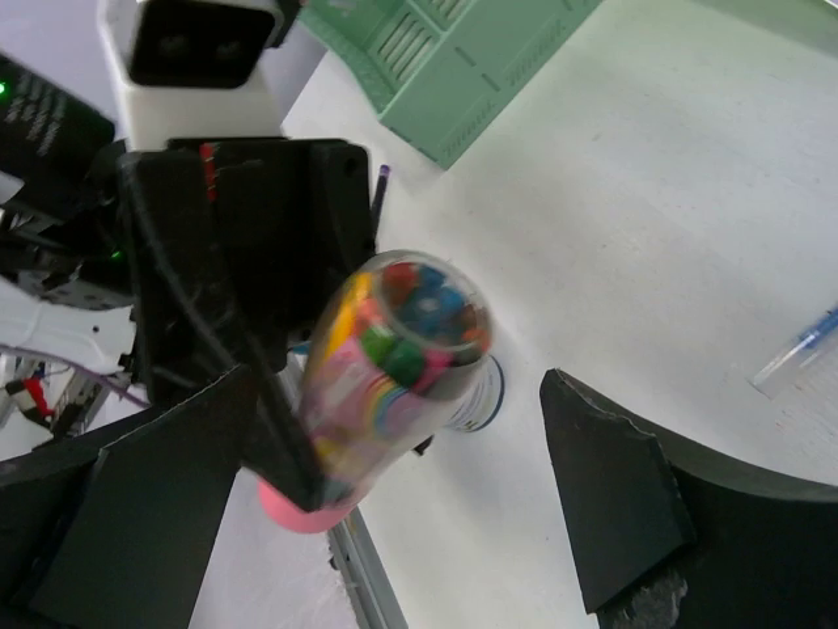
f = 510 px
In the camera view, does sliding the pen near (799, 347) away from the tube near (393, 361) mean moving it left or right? right
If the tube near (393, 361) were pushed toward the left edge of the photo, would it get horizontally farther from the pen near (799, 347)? yes
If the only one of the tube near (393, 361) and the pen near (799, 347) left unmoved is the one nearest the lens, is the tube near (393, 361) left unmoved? yes
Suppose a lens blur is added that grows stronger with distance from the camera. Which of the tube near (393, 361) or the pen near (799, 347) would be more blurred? the pen
